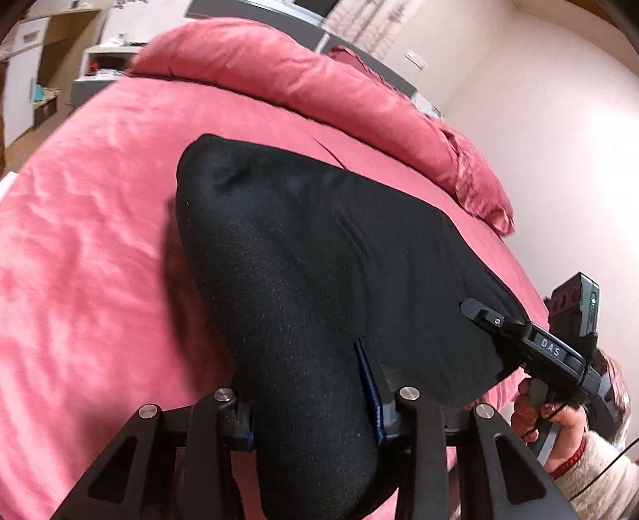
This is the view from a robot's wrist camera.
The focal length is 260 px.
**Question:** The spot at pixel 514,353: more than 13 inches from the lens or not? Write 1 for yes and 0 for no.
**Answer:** 0

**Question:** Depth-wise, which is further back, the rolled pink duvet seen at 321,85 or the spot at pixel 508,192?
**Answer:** the spot at pixel 508,192

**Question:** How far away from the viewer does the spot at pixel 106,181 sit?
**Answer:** 7.7 inches

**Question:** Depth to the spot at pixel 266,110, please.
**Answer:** 21.4 inches

